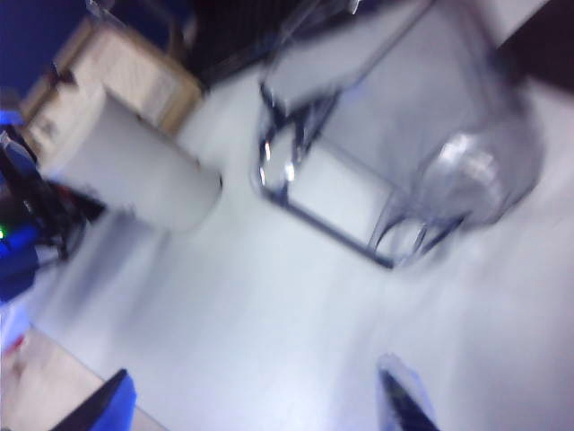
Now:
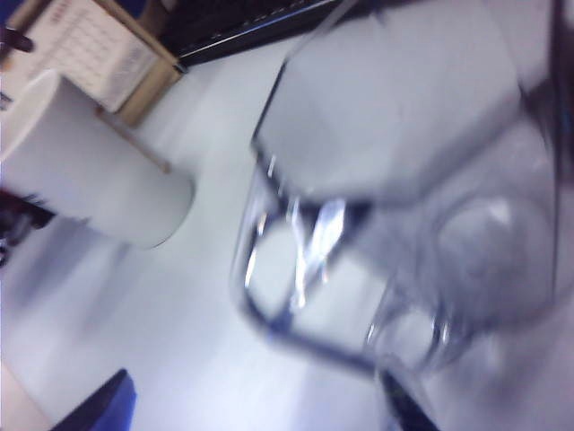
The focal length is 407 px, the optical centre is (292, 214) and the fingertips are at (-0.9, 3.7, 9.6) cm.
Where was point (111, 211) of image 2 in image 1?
[154, 198]
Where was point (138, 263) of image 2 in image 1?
[178, 248]
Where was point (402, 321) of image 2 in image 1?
[397, 228]
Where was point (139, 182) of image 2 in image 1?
[175, 175]
